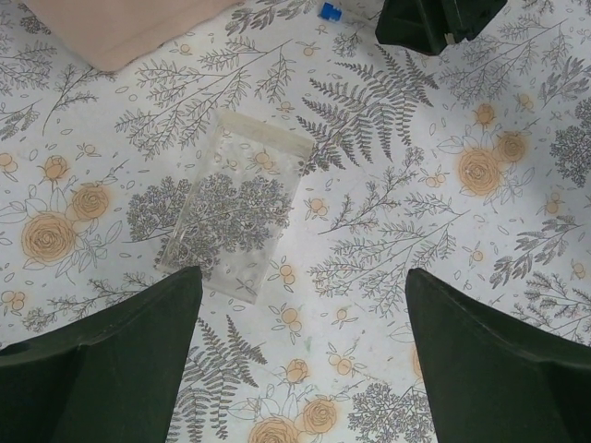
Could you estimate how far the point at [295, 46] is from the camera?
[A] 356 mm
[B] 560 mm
[A]
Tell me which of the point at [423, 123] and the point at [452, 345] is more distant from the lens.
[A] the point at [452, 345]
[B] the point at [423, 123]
[B]
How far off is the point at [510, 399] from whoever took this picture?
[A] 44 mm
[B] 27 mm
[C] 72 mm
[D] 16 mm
[C]
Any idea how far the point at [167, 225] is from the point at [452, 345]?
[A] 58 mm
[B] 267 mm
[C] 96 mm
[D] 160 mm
[B]
